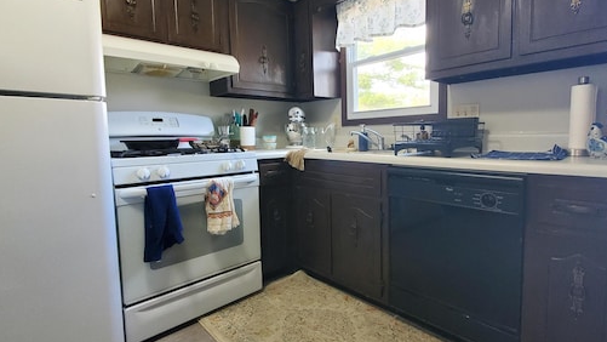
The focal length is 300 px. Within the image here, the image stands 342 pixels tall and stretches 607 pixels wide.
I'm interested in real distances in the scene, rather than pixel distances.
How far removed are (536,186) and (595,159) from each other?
1.13 feet

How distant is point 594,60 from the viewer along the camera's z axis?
4.16 feet

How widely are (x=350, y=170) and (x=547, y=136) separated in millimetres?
1076

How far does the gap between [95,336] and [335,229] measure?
1.29 metres

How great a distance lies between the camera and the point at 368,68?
2440 mm

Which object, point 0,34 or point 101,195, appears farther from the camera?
point 101,195

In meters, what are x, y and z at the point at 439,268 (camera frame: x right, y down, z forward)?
(0.69, 0.48, 1.48)

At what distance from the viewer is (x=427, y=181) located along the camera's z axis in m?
1.46

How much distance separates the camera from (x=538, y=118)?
60.1 inches

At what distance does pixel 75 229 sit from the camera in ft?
4.34

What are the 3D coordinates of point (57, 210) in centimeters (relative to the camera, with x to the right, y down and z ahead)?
(-97, 15, 128)

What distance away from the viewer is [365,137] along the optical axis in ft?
7.34

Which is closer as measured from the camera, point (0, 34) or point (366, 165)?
point (0, 34)

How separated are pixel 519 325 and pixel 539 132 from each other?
3.21 feet

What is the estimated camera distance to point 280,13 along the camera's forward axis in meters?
2.52

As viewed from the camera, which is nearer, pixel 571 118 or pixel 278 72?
pixel 571 118

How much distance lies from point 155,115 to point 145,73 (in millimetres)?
315

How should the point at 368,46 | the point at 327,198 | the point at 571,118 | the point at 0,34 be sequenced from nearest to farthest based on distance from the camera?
the point at 0,34 → the point at 571,118 → the point at 327,198 → the point at 368,46

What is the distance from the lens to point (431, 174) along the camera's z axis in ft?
4.71

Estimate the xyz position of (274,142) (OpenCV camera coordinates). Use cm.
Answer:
(-24, -26, 261)

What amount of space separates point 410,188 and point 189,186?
1187mm

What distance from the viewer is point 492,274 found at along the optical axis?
4.25 feet

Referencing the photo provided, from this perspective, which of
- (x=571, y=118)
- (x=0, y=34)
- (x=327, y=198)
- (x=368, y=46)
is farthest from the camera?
(x=368, y=46)
